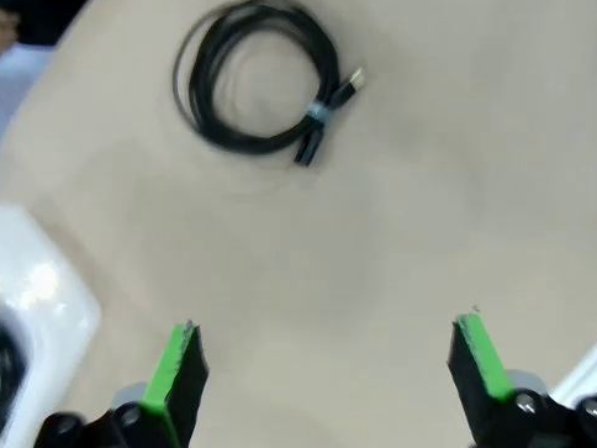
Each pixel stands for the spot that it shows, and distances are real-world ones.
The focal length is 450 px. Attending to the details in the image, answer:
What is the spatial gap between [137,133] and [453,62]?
291mm

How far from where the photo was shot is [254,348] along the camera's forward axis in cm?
38.7

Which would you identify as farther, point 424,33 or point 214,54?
point 214,54

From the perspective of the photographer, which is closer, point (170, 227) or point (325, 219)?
point (325, 219)

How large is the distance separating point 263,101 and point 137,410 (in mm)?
312

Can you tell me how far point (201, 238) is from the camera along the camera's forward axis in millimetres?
392

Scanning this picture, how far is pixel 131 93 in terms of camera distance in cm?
40.1

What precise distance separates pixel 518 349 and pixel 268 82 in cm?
31.2

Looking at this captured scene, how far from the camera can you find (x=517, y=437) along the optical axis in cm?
8.1

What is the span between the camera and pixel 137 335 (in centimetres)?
41.6

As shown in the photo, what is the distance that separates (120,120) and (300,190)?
0.636 ft

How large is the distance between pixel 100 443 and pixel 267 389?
0.313 meters

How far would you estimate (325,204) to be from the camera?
364 mm

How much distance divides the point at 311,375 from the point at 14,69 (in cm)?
187.5

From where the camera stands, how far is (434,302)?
1.141 ft

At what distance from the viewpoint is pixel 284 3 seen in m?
0.361

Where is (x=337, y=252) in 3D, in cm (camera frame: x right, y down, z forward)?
(3.2, 2.3, 36.4)

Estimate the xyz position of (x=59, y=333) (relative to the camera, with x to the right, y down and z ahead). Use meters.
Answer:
(-0.202, 0.092, 0.333)

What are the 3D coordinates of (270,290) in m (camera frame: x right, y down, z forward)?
(-0.024, 0.057, 0.379)

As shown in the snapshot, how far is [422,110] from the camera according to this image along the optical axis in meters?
0.341

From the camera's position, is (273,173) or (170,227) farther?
(170,227)
